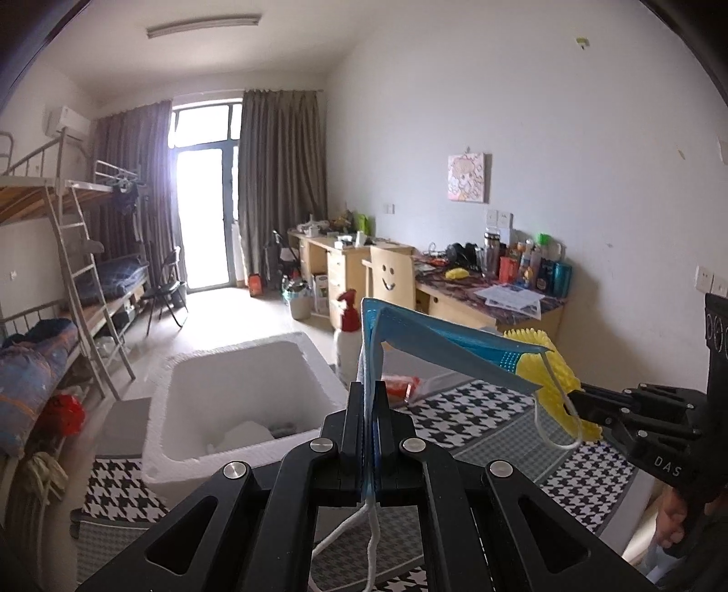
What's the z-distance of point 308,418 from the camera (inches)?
12.8in

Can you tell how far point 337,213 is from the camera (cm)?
330.9cm

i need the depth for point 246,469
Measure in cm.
6.4cm

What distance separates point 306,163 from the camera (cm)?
330.1cm

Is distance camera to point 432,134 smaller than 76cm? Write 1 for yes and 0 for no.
0

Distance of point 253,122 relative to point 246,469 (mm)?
3984mm

